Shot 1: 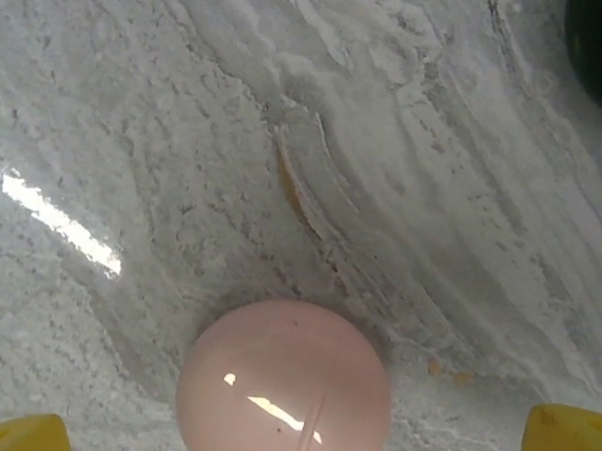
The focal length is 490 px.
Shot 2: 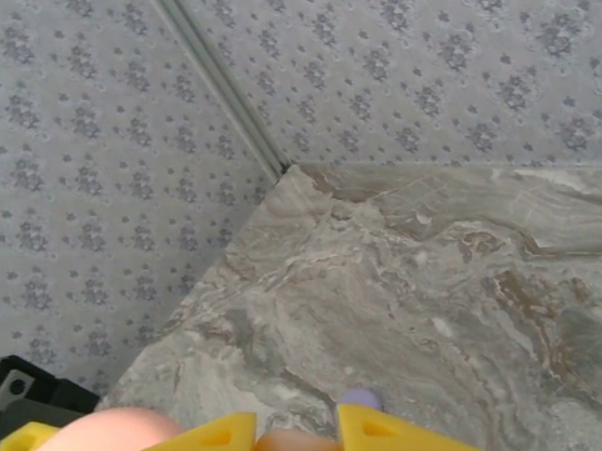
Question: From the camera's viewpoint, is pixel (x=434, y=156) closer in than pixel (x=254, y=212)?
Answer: yes

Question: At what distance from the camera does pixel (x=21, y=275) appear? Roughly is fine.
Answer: 27 inches

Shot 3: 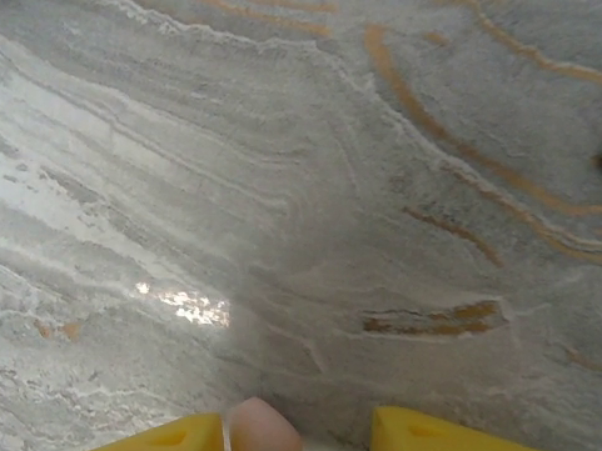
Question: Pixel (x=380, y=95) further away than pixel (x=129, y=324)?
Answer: no

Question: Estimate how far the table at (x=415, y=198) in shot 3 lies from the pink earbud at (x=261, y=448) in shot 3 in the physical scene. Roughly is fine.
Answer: 2 inches

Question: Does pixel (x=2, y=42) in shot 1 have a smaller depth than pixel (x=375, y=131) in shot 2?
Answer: yes

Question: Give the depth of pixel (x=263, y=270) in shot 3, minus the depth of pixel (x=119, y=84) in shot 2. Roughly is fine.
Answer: -26 inches

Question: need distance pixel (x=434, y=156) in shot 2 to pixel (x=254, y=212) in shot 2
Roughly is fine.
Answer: 15 inches

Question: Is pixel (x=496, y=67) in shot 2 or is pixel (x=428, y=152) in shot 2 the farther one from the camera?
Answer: pixel (x=428, y=152) in shot 2

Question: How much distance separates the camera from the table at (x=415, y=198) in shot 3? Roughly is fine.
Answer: 3 inches

